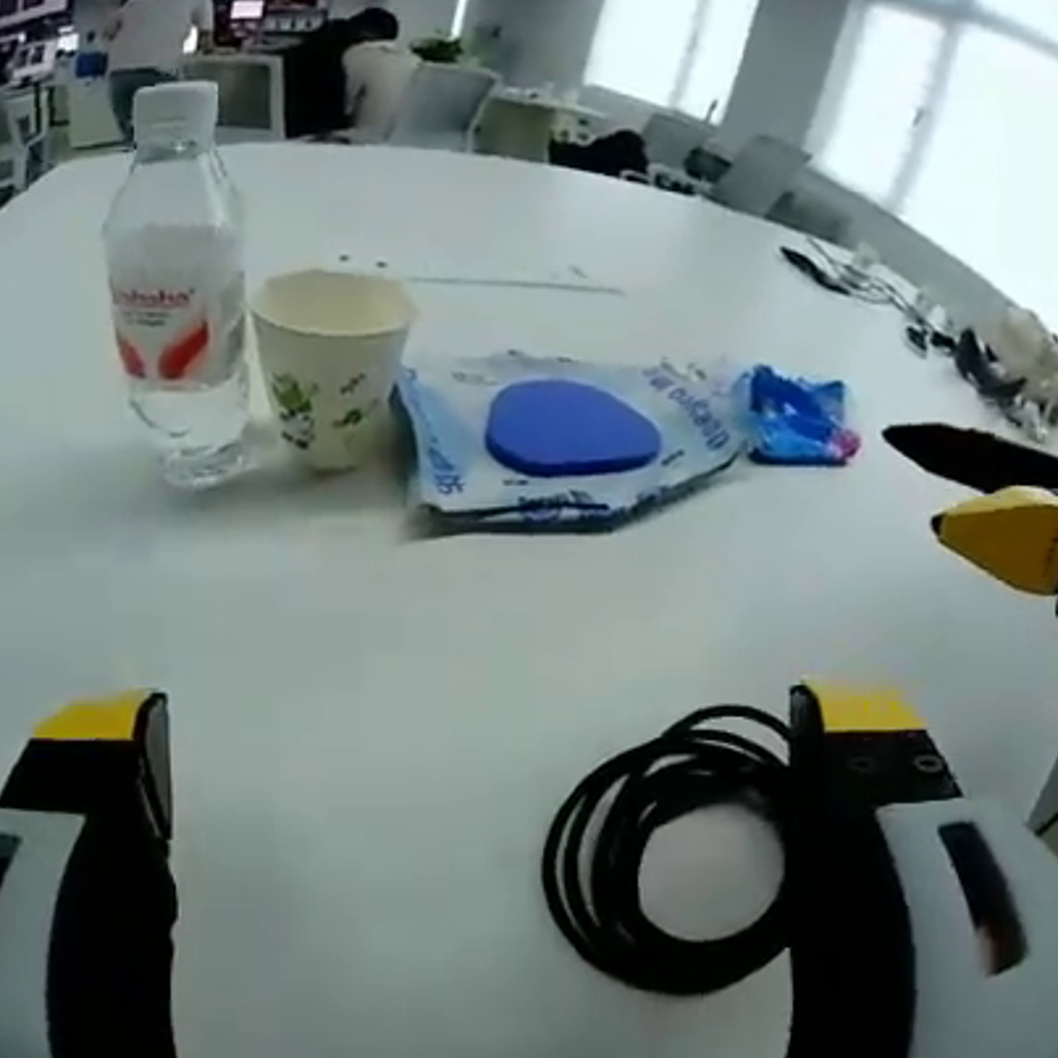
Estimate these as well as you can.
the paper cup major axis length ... 95 mm
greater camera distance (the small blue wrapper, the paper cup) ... the small blue wrapper
